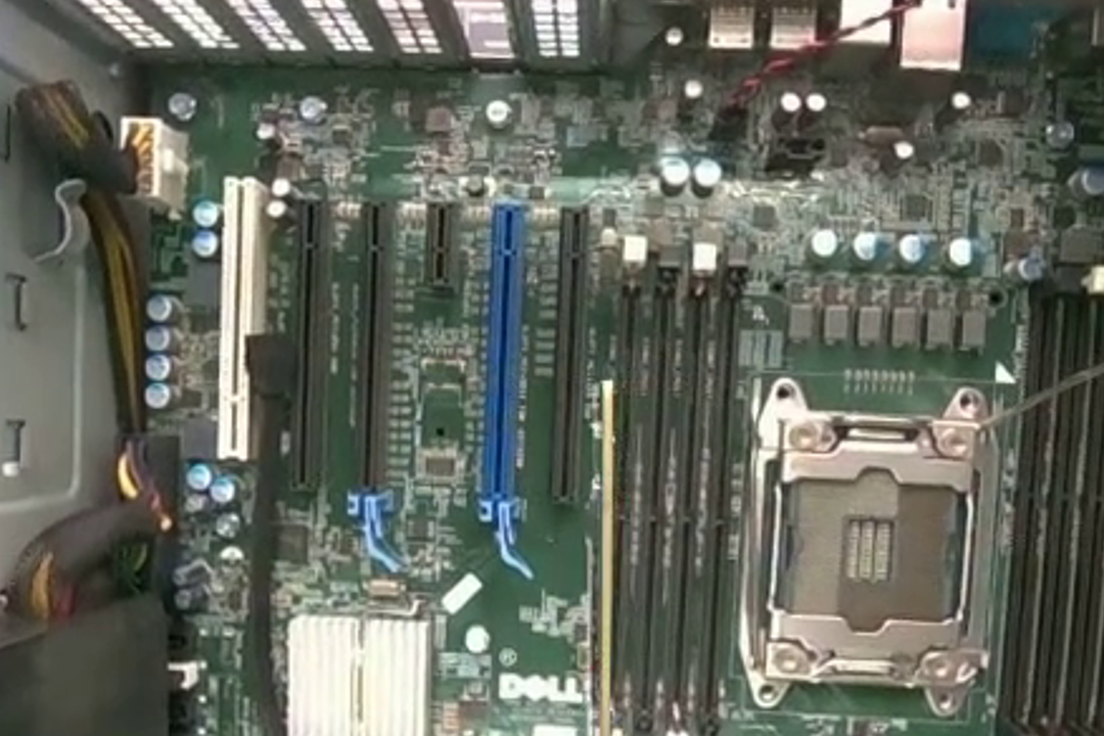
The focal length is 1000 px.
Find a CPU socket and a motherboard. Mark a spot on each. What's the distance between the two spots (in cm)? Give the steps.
CPU socket: at (865, 517), depth ≈ 30.7 cm
Motherboard: at (883, 593), depth ≈ 30.8 cm
Difference across the image ≈ 2.4 cm
Depth difference = 30.8 − 30.7 = 0.1 cm
Distance = √(difference across the image² + depth difference²) = √(2.4² + 0.1²) = 2.4 cm
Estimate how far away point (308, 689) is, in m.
0.317
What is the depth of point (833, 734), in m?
0.315
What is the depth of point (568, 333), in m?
0.308
